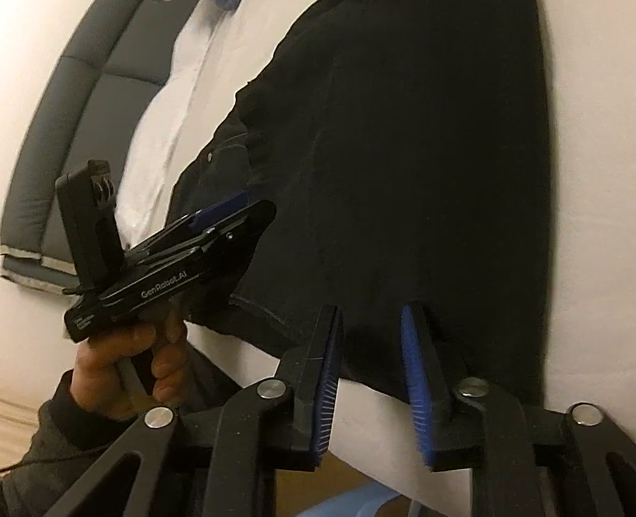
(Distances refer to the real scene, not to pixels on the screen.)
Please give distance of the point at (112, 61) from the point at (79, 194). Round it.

Close to 1.84 meters.

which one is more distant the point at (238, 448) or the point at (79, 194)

The point at (79, 194) sits farther back.

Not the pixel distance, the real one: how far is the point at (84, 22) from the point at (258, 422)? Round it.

It comes to 2.17 meters.

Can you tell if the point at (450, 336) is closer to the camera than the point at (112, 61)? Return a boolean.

True

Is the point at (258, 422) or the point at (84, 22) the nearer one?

The point at (258, 422), by the look of it.

